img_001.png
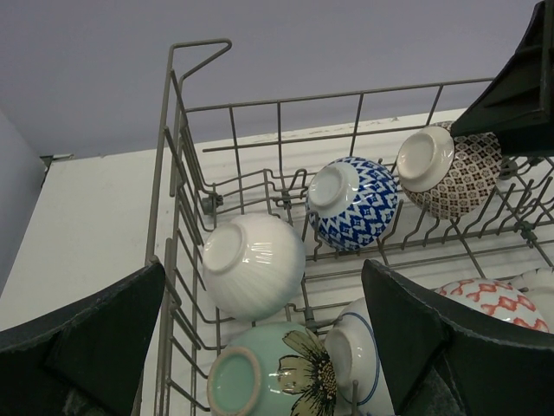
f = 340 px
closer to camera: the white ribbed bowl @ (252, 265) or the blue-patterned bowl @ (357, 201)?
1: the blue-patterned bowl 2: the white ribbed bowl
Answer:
2
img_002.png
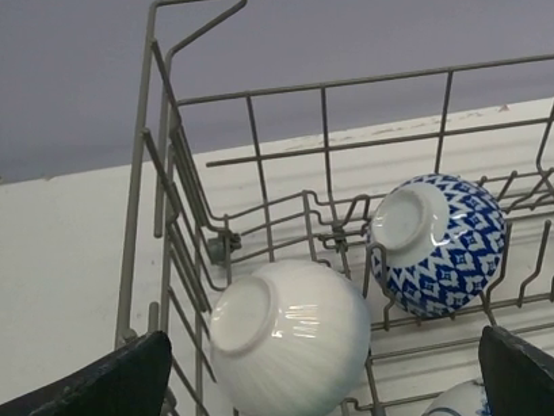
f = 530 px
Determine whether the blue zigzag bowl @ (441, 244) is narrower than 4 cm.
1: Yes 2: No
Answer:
2
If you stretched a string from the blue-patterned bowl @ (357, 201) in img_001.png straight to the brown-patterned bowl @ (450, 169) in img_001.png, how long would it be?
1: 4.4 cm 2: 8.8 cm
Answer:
2
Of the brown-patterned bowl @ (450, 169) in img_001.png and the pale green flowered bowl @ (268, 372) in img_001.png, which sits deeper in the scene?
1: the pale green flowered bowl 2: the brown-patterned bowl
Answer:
2
